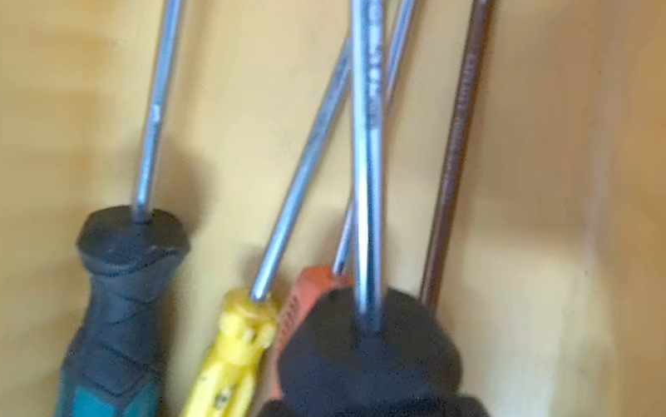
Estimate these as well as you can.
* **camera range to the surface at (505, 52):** 0.130 m.
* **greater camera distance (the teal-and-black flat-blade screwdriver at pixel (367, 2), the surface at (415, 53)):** The surface at (415, 53).
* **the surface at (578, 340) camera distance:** 0.136 m.
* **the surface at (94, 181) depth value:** 0.173 m.
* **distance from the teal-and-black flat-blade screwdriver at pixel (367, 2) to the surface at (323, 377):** 0.047 m.
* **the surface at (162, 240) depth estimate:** 0.155 m.
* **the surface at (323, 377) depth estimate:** 0.080 m.
